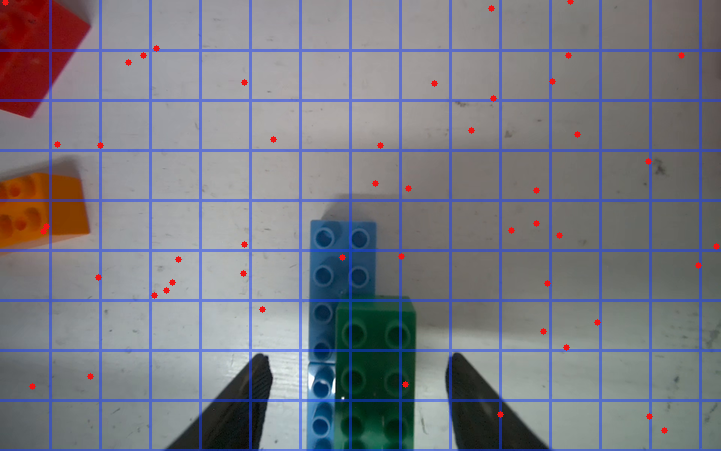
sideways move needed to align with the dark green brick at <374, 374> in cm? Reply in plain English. About 0.6 centimetres to the right, I think.
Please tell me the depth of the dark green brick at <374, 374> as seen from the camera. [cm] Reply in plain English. About 9.7 centimetres.
